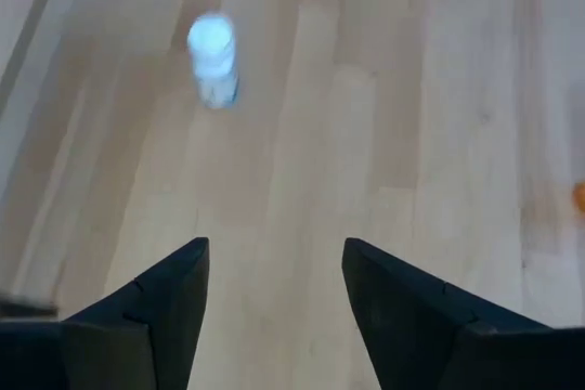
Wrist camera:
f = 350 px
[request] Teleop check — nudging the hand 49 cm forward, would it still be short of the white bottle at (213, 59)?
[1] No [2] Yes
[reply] 1
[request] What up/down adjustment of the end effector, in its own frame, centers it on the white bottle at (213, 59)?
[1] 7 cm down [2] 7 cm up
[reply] 2
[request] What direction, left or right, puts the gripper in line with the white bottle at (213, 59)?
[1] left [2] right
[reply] 1
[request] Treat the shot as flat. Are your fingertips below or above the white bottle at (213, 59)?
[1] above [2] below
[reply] 2
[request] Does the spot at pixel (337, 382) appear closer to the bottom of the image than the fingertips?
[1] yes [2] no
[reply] 1
